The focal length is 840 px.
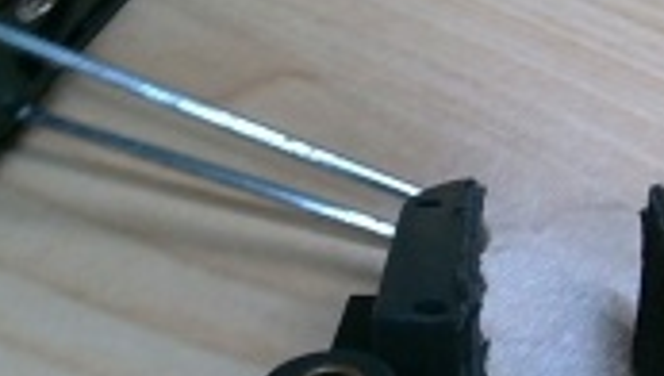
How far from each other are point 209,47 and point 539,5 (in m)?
0.055

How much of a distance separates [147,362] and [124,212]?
0.078ft

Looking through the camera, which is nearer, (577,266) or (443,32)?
(577,266)

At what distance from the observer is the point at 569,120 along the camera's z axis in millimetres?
125

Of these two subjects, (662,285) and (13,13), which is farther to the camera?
(13,13)

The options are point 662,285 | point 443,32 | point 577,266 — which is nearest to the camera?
point 662,285

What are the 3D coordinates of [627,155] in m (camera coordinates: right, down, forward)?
(0.044, -0.005, 0.121)

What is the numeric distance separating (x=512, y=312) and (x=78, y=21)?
0.081 metres

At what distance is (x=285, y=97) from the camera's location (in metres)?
0.135

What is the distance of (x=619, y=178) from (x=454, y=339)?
0.059 metres

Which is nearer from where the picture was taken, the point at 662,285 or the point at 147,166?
the point at 662,285

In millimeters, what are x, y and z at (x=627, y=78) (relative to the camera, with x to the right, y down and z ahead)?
(47, -18, 128)

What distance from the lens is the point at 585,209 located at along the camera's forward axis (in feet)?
0.383

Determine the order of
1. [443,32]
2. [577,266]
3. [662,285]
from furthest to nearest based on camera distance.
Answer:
[443,32] → [577,266] → [662,285]

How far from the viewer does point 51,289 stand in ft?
0.400

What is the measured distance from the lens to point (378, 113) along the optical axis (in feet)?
0.428

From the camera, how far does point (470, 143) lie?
125mm

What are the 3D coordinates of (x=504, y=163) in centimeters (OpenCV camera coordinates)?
(2.6, -0.4, 12.3)

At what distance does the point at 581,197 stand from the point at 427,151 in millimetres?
24

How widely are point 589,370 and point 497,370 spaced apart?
0.012 metres

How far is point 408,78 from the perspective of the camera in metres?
0.134

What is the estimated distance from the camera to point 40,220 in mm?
128

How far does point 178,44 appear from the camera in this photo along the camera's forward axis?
14.3 centimetres
